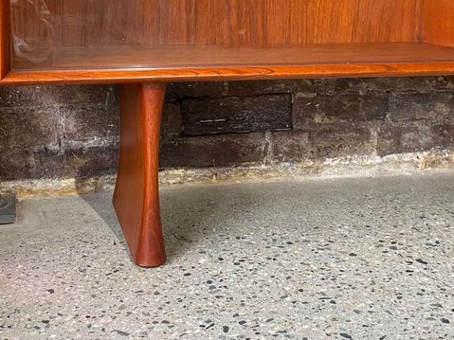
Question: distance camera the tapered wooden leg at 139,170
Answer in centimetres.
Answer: 97.9 cm

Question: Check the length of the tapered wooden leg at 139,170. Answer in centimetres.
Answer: 22.8 cm

